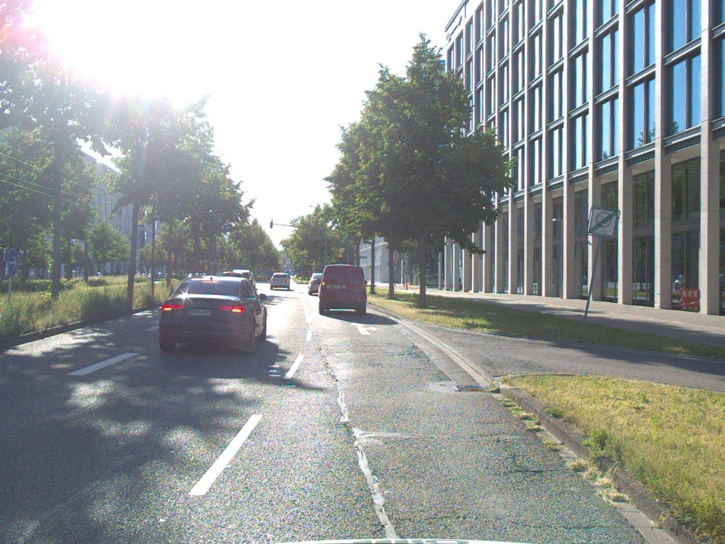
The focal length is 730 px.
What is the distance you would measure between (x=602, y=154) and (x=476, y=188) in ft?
48.7

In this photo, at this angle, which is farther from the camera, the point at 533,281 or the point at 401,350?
the point at 533,281

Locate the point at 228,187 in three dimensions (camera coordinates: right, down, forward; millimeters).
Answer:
(-9694, -5860, 52913)

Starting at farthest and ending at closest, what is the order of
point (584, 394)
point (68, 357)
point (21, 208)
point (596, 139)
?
point (21, 208) → point (596, 139) → point (68, 357) → point (584, 394)

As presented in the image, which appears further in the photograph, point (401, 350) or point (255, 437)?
point (401, 350)

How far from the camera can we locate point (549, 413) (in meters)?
7.78

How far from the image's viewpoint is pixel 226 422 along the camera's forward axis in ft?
25.2

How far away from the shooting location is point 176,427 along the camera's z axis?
7.29 m

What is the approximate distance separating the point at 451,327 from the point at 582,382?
428 inches

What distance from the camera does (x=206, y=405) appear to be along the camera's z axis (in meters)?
8.47

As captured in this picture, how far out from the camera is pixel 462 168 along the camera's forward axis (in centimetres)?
2869

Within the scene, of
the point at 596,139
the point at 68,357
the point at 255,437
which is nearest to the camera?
the point at 255,437

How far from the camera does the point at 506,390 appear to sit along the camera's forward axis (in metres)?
10.0

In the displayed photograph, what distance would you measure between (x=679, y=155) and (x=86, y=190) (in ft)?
146

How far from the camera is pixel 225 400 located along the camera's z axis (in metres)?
8.91

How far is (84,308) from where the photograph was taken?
2022 centimetres

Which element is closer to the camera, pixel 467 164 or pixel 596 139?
pixel 467 164

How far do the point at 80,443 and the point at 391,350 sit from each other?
8.99 meters

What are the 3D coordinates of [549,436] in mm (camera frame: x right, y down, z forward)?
(1849, 1552, 7222)

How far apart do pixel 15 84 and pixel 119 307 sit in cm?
796

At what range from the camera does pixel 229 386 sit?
10.1 meters

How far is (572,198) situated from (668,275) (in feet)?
39.6

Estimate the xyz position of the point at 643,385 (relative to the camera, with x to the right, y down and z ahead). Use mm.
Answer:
(3699, 1420, 9603)
